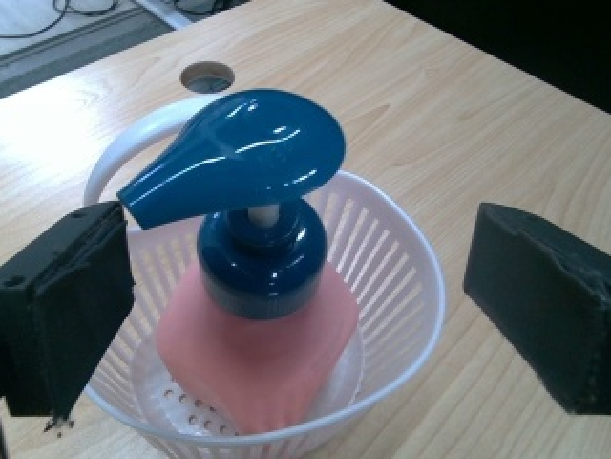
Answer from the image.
Q1. The pink pump bottle stays put while the small white slotted basket at <380, 255> is moved to it. Is that move closer to the camera or farther from the camera? Return JSON.
A1. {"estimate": "closer"}

Q2. The small white slotted basket at <380, 255> is staying where it is; to get the glossy blue pump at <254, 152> there, must it go farther from the camera or closer to it? Return JSON.
A2. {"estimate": "farther"}

Q3. To get to the small white slotted basket at <380, 255>, must the pink pump bottle move right or left in the picture? Return JSON.
A3. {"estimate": "right"}

Q4. At a 2 inches opening, is the glossy blue pump too wide for the gripper fingers? Return JSON.
A4. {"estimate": false}

Q5. Keeping the small white slotted basket at <380, 255> where it is, which way must the glossy blue pump be moved to reach it, right or left? Return JSON.
A5. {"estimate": "right"}

Q6. If someone slid the glossy blue pump over to the pink pump bottle, would it travel up or down in the frame? Return JSON.
A6. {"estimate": "down"}

Q7. Compared to the glossy blue pump, which way vertically is the small white slotted basket at <380, 255> in the image, down or up? Return JSON.
A7. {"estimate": "down"}

